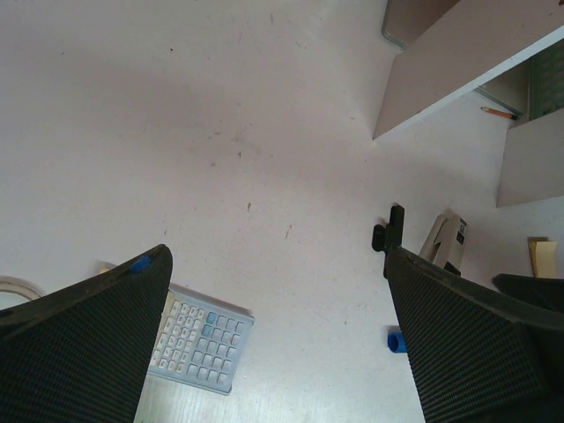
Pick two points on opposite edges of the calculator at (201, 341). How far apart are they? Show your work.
Physical span ≈ 8.4 cm
Opposite edges: (190, 384), (213, 299)
Span in the image = sqrt((213 - 190)^2 + (384 - 299)^2) = 88 px
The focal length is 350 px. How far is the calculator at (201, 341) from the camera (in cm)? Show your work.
Depth = focal length * physical span / span in the image = 350 * 8.4 / 88 = 33.4 cm
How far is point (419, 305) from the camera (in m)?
0.115
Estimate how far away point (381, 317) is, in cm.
44.1
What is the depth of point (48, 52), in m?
0.355
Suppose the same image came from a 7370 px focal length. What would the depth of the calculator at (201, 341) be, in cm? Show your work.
Depth = focal length * physical span / span in the image = 7370 * 8.4 / 88 = 703.5 cm
